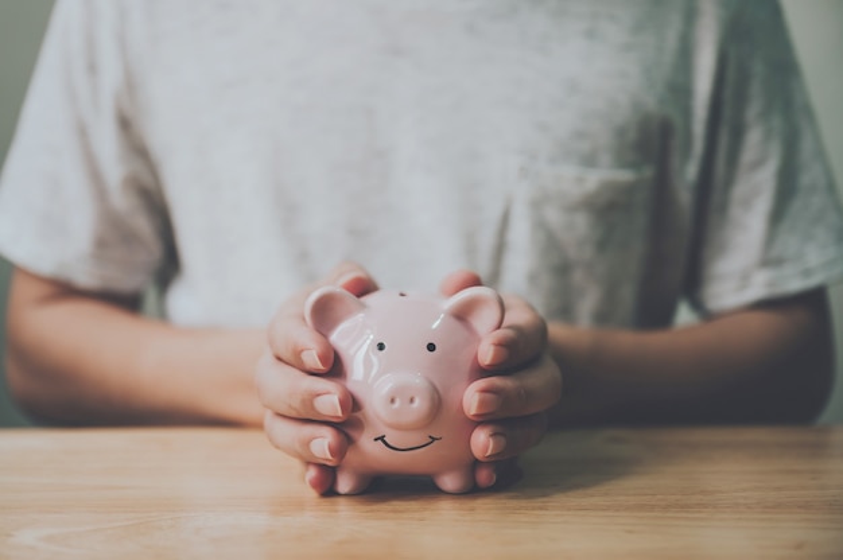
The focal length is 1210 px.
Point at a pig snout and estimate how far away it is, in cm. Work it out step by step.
Position in the image: (406, 400)
Opposite edges: (373, 395), (438, 407)
Apparent size = √((438 − 373)² + (407 − 395)²) = 66 px
Physical size ≈ 2.7 cm
Distance from the camera = focal length × physical size ÷ apparent size = 1210 × 2.7 ÷ 66 = 49.5 cm
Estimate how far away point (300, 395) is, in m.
0.51
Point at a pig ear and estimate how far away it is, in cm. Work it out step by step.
Position in the image: (330, 308)
Opposite edges: (305, 317), (360, 300)
Apparent size = √((360 − 305)² + (317 − 300)²) = 58 px
Physical size ≈ 2.5 cm
Distance from the camera = focal length × physical size ÷ apparent size = 1210 × 2.5 ÷ 58 = 52.2 cm
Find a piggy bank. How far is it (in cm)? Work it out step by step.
Position in the image: (407, 378)
Opposite edges: (401, 292), (410, 473)
Apparent size = √((410 − 401)² + (473 − 292)²) = 181 px
Physical size ≈ 7.6 cm
Distance from the camera = focal length × physical size ÷ apparent size = 1210 × 7.6 ÷ 181 = 50.8 cm
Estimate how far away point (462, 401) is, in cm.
50.9
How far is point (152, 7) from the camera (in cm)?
77.5
